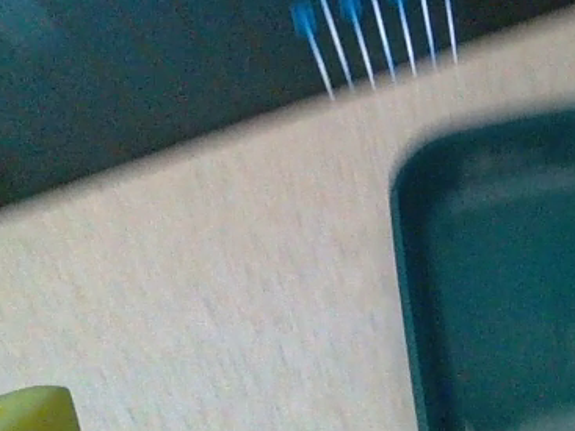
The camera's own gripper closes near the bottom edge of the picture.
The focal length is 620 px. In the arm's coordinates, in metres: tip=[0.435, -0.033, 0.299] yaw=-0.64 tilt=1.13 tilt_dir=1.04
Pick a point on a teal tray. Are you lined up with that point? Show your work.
Teal tray: pixel (566, 279)
Where the gripper would land if lowered straight down: below the picture
Offset right in the picture ≈ 0.076 m
Offset up in the picture ≈ 0.161 m
Picture right, in the arm's axes = (cos(yaw), sin(yaw)) = (cos(-0.64), sin(-0.64)) = (0.802, -0.597)
Picture up, in the arm's axes = (-sin(yaw), cos(yaw)) = (0.597, 0.802)
Move = offset right × picture right + offset up × picture up = 0.076 × (0.802, -0.597) + 0.161 × (0.597, 0.802) = (0.157, 0.084) m
Target = tip + move = (0.435, -0.033) + (0.157, 0.084) = (0.592, 0.051) m
Length of the move = √(0.157² + 0.084²) = 0.178 m
Lined up (within 0.02 m)? 0.178 ≥ 0.02, so no
